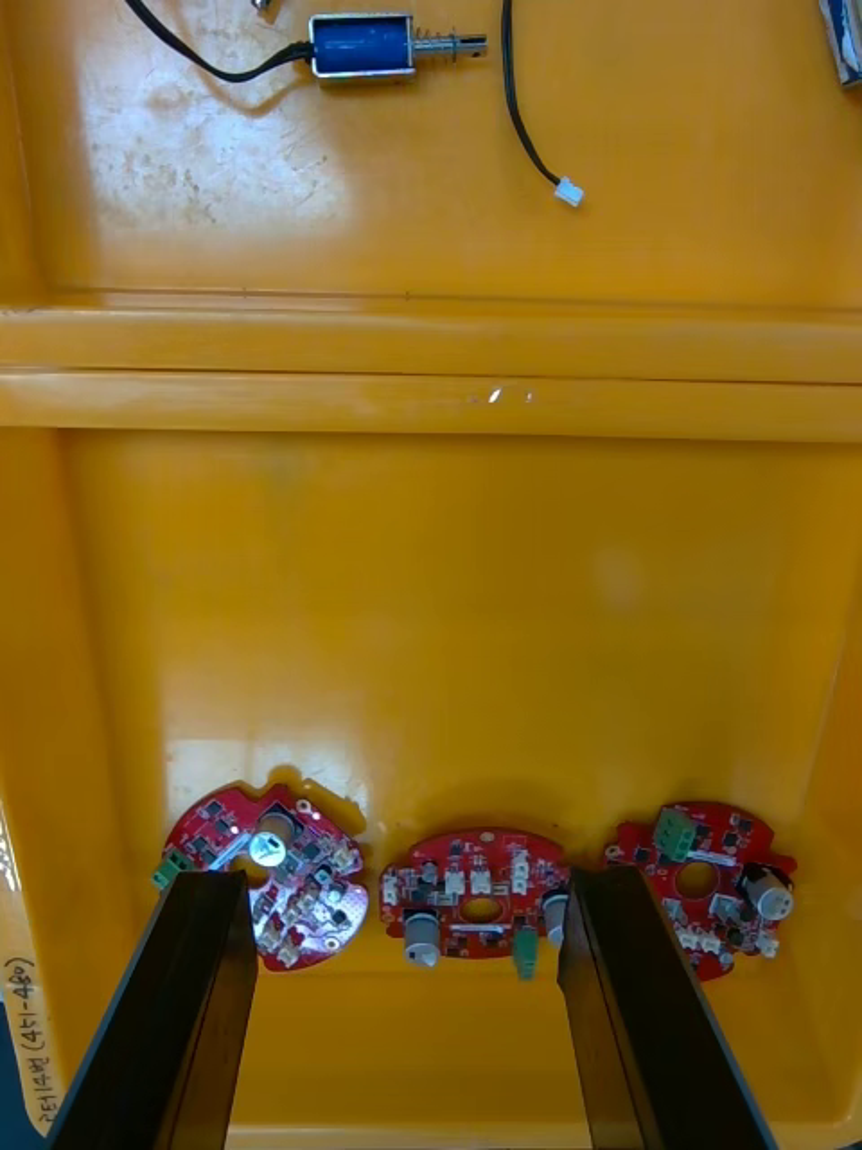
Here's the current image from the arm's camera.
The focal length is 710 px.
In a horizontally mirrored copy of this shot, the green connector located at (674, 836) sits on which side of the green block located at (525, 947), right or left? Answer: left
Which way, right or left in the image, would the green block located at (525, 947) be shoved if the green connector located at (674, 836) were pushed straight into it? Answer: left
